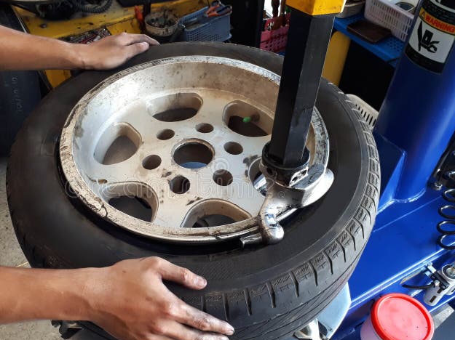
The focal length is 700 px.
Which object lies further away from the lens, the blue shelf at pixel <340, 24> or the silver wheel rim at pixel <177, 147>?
The blue shelf.
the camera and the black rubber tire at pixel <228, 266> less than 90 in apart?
Yes.
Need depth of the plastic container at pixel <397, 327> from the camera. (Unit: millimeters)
1222 mm.
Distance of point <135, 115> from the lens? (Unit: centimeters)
128.1 cm.
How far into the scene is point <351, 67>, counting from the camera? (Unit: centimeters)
176.7 cm.
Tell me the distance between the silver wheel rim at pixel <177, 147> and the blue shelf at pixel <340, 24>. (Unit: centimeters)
57.9 cm.
